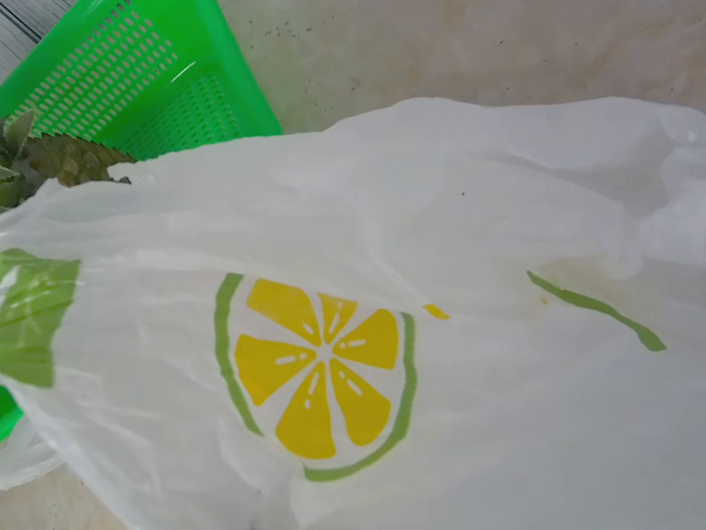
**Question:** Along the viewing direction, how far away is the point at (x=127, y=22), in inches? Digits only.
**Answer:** 14.6

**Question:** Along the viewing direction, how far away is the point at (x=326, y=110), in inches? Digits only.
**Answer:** 15.0

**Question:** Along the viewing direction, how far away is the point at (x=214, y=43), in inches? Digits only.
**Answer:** 12.1

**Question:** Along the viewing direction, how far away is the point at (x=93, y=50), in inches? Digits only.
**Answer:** 14.8

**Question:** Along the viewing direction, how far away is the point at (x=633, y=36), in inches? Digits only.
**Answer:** 12.8

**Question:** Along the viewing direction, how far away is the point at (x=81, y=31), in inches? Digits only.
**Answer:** 14.2

